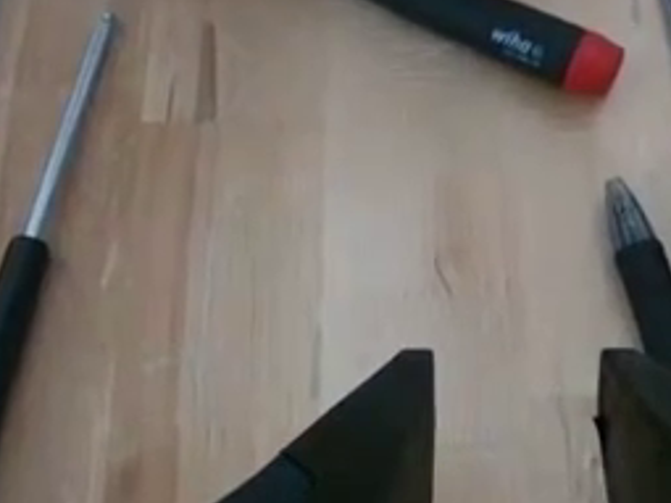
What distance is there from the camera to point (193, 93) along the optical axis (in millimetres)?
207

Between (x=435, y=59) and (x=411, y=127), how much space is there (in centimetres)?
1.9

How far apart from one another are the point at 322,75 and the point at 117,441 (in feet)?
0.31

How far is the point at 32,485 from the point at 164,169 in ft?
0.24

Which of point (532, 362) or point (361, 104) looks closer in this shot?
point (532, 362)

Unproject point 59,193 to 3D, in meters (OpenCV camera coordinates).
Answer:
(-0.062, -0.013, 0.201)

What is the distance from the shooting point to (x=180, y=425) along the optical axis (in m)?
0.18

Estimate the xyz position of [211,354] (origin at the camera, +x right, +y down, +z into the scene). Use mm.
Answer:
(-26, 22, 186)

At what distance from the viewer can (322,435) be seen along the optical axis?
0.08 m

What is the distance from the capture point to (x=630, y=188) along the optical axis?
7.38 inches

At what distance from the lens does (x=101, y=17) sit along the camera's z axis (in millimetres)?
216

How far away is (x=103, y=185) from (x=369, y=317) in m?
0.07

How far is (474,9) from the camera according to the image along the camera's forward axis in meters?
0.19

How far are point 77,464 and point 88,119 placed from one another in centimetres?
7.9

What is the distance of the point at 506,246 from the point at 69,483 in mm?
103

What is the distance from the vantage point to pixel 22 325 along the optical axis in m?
0.19

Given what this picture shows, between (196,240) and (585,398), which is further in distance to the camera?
(196,240)

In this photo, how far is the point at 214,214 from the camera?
0.20 meters

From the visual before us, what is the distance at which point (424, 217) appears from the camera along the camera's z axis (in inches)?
7.51

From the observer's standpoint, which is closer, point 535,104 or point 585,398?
point 585,398

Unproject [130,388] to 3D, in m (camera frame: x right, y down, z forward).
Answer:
(-0.042, 0.029, 0.186)
